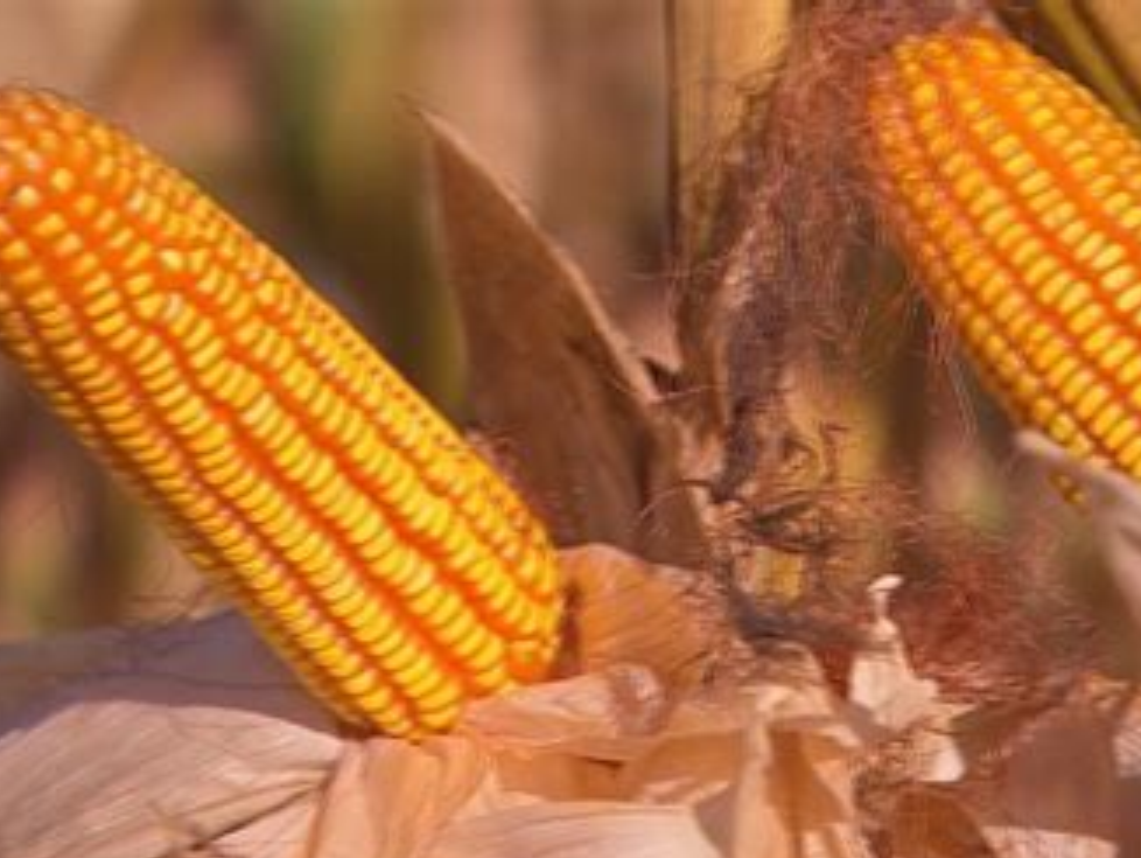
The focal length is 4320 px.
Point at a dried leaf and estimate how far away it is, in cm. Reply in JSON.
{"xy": [558, 372], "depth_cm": 91.1}
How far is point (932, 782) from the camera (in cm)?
85.7
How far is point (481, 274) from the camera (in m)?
0.906
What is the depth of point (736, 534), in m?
0.885
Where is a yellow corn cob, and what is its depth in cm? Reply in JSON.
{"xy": [246, 414], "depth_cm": 84.3}
